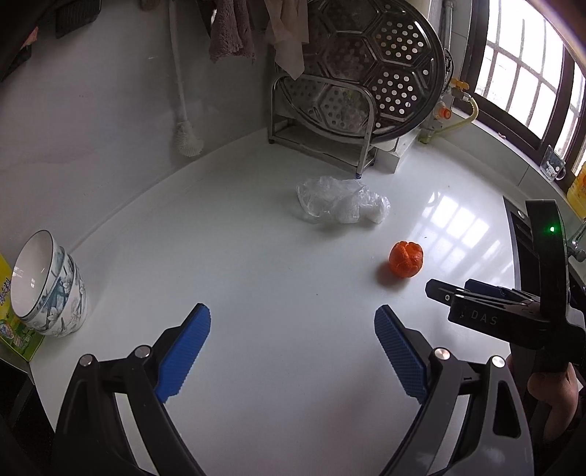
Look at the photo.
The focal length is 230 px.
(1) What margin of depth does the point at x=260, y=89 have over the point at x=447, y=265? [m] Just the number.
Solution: 0.086
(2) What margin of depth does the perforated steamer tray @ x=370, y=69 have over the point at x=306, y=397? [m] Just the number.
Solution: 0.085
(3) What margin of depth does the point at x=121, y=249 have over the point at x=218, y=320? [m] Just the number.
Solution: 0.046
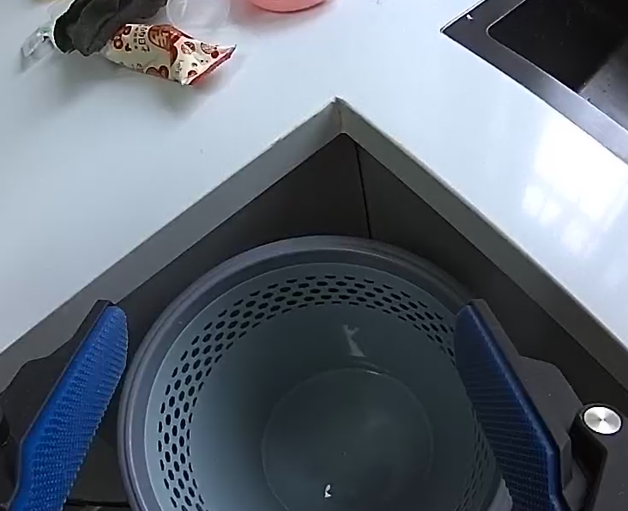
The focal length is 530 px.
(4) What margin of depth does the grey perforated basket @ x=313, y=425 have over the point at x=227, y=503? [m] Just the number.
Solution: 0.136
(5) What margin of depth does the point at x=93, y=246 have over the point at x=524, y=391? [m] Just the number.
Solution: 0.228
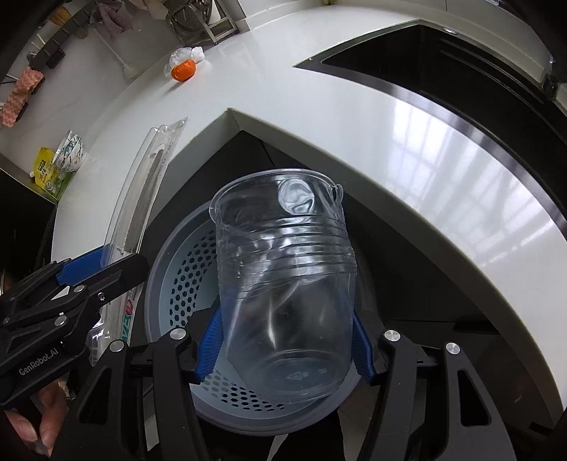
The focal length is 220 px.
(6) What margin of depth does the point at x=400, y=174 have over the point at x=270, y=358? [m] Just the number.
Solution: 0.041
